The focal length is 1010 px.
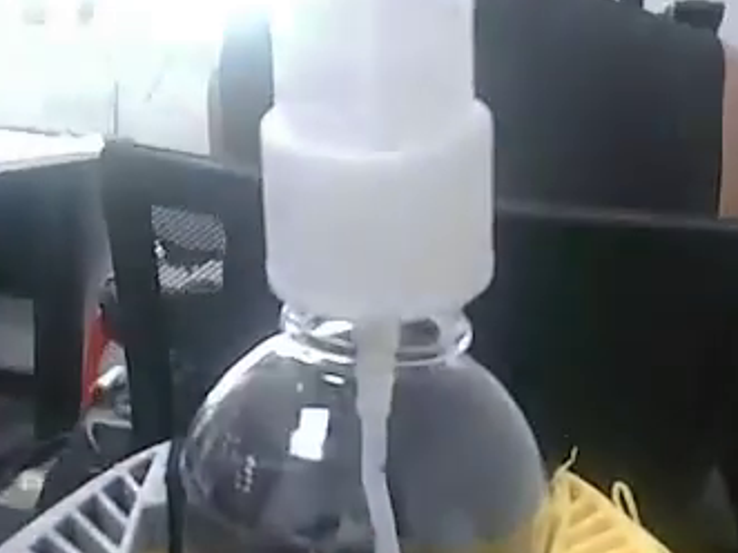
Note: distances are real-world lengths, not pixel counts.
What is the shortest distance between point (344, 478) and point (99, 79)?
2.458 meters

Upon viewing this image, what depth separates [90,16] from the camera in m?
2.410

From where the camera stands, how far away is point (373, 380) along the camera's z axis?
0.355 feet

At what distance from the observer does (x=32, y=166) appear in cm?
195.4

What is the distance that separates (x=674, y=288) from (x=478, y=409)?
0.609 m

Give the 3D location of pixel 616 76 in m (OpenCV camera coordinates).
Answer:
(0.189, -0.152, 0.792)

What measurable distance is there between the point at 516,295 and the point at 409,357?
1.957 feet

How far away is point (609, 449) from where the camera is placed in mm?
765

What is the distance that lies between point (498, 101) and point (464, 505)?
0.715m

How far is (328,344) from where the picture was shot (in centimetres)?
10.9

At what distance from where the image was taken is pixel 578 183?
795 mm

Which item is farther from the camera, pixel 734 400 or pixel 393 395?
pixel 734 400

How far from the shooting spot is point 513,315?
2.312 feet

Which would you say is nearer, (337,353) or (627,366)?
(337,353)

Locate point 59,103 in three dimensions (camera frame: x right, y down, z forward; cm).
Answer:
(-76.3, -42.6, 246.4)

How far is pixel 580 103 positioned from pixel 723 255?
7.06 inches

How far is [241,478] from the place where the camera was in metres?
0.111

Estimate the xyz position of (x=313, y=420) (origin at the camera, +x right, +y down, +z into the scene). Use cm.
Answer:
(-0.6, 1.6, 10.9)

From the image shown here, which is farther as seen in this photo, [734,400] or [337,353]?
[734,400]

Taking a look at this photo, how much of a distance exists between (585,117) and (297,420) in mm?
716

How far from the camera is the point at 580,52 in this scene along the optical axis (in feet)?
2.611
